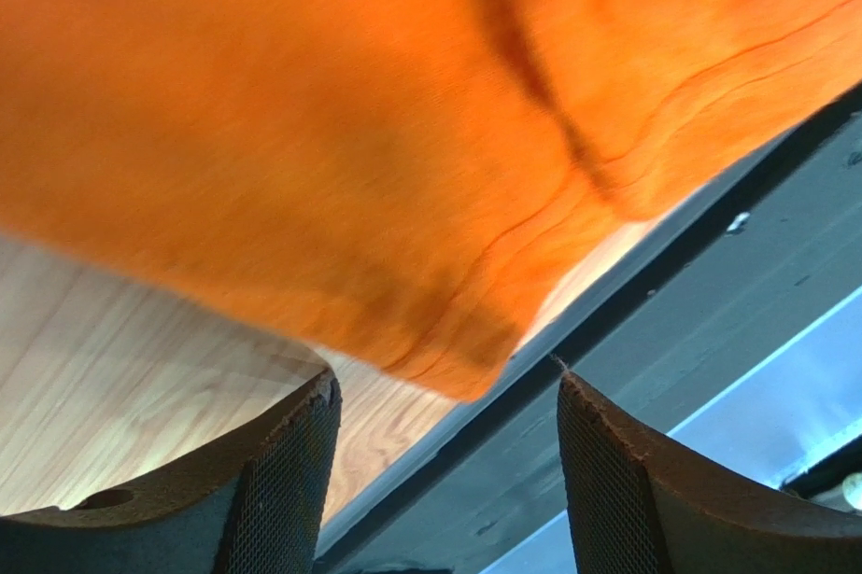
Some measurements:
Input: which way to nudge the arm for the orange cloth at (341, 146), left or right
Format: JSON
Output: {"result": "left"}
